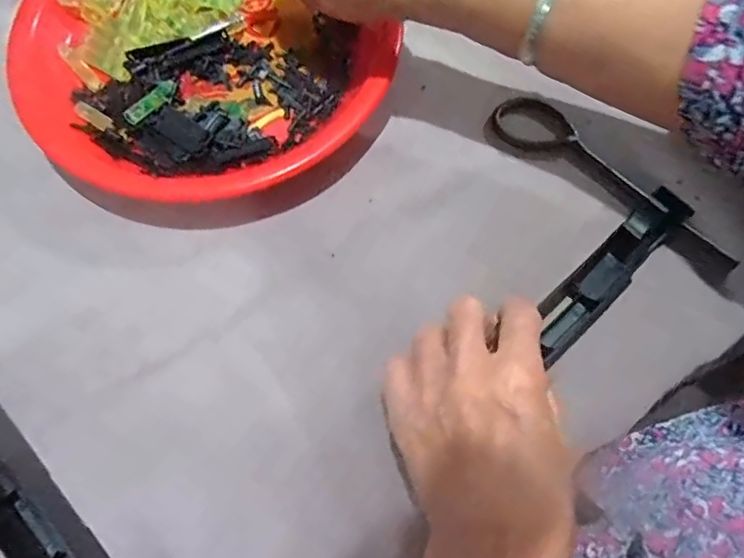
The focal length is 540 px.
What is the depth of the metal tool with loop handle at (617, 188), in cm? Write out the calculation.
Opposite edges: (494, 108), (738, 265)
Actual span ≈ 19.0 cm
Span in pixels = sqrt((738 - 494)^2 + (265 - 108)^2) = 290 px
Distance from the camera = focal length * actual span / span in pixels = 540 * 19.0 / 290 = 35.4 cm
